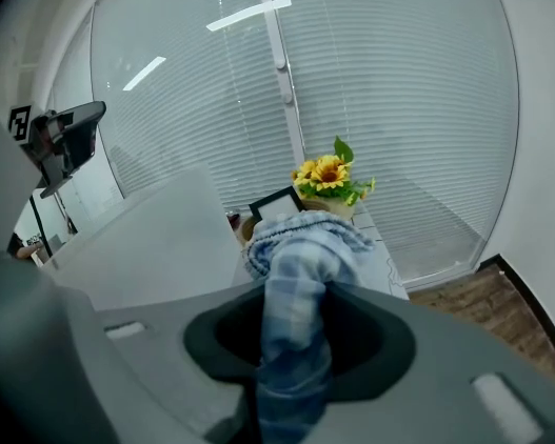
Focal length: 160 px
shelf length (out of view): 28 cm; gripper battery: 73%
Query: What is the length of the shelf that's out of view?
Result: The shelf is 28 cm long.
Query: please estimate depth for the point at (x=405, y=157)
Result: 412 millimeters
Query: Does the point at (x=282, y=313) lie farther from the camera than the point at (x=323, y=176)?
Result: No
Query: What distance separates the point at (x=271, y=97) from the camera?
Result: 423 millimeters
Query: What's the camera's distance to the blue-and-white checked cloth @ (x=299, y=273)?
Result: 92 millimeters
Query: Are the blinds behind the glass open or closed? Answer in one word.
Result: Closed
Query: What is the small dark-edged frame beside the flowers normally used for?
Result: Displaying a picture
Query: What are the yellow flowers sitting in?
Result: The yellow flowers are in a light tan pot.
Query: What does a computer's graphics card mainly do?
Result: Renders images for display
